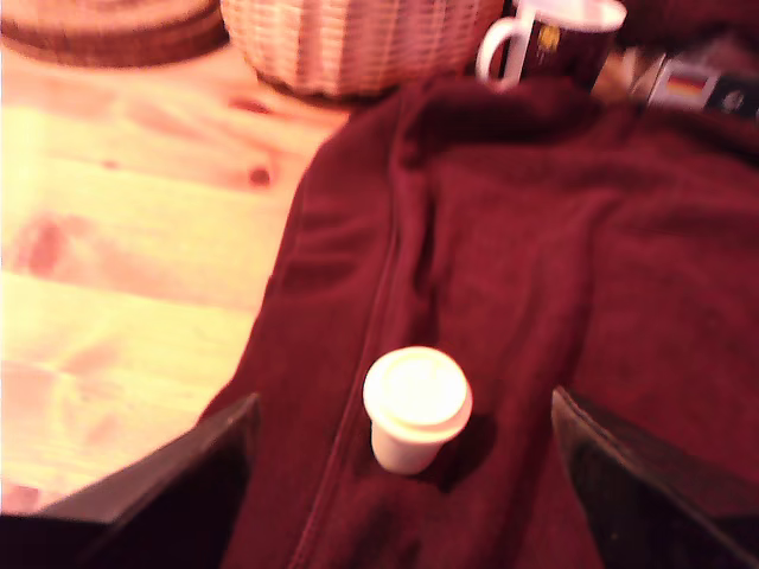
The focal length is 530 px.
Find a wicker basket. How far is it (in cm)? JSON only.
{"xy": [336, 48], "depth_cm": 37.2}
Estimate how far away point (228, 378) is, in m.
0.230
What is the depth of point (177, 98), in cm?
38.8
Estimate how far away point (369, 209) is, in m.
0.309
